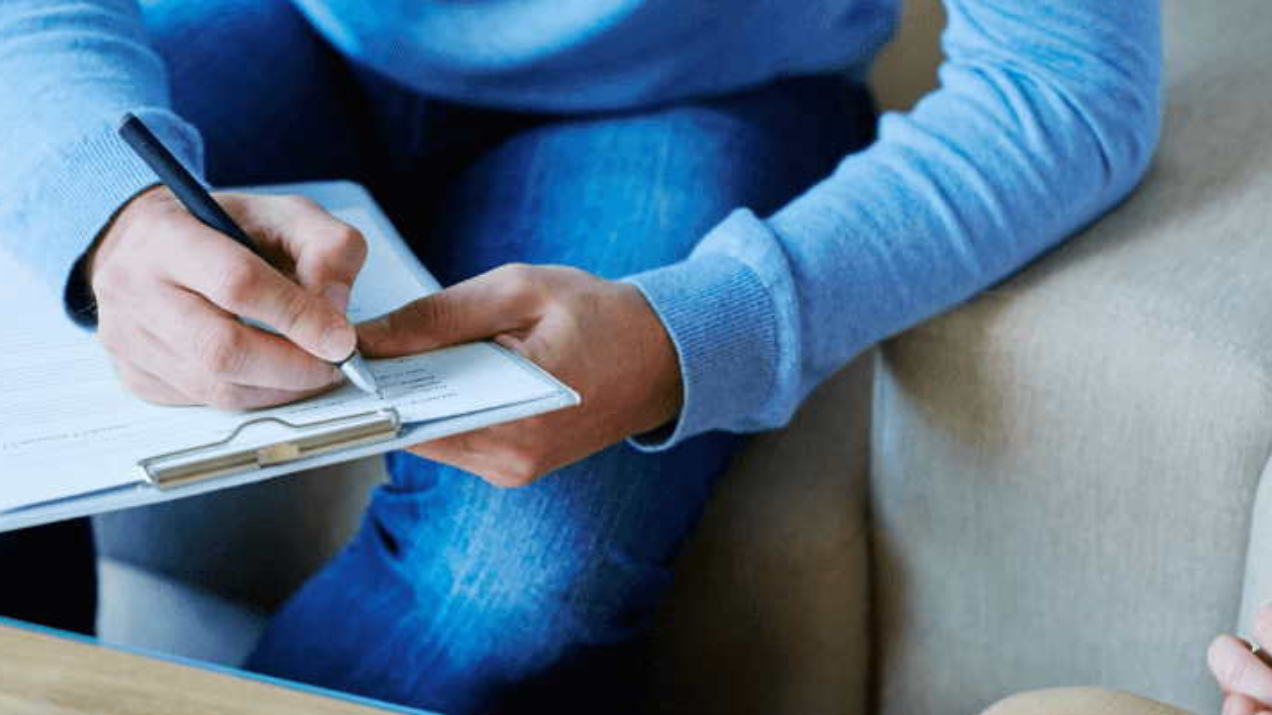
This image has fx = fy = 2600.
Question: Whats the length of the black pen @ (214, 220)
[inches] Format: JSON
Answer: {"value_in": 5.6}

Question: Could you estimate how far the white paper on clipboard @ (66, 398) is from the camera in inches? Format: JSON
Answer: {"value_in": 36.4}

